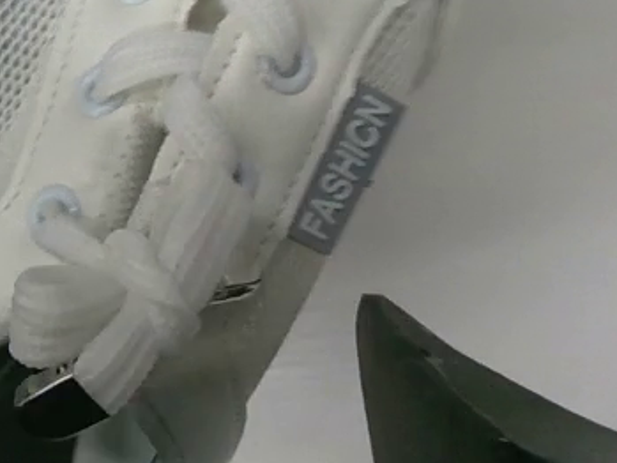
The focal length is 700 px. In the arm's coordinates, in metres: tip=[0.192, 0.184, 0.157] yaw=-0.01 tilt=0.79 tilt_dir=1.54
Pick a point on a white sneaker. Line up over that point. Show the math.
White sneaker: pixel (182, 43)
Where the gripper would land: (223, 315)
Error right in the picture ≈ -0.007 m
Error up in the picture ≈ 0.051 m
Picture right, in the arm's axes = (cos(yaw), sin(yaw)) = (cos(-0.01), sin(-0.01)) = (1.000, -0.010)
Picture up, in the arm's axes = (-sin(yaw), cos(yaw)) = (0.010, 1.000)
Move = error right * picture right + error up * picture up = -0.007 * (1.000, -0.010) + 0.051 * (0.010, 1.000) = (-0.006, 0.051) m
Goal = tip + move = (0.192, 0.184) + (-0.006, 0.051) = (0.186, 0.235) m
Length of the move = sqrt((-0.006)^2 + 0.051^2) = 0.051 m
Lined up already (within 0.02 m)? 0.051 >= 0.02, so no
